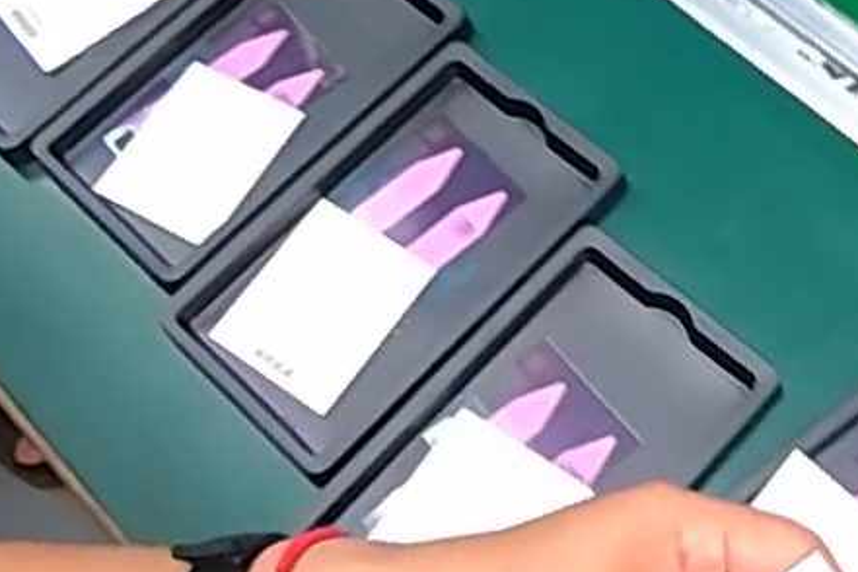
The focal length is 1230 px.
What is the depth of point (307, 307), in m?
0.457
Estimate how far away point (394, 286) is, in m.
0.454
